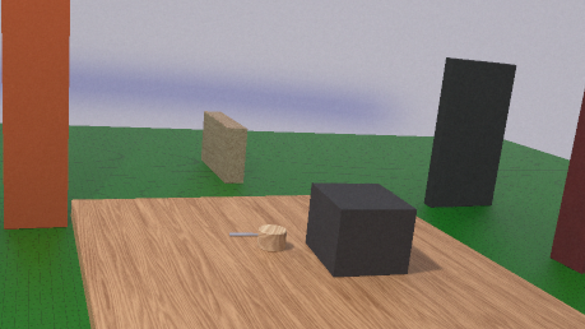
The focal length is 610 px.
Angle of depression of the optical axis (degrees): 13
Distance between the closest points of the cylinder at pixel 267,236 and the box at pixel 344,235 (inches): 1.3
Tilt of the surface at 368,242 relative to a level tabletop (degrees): 90
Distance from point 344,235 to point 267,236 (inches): 4.9
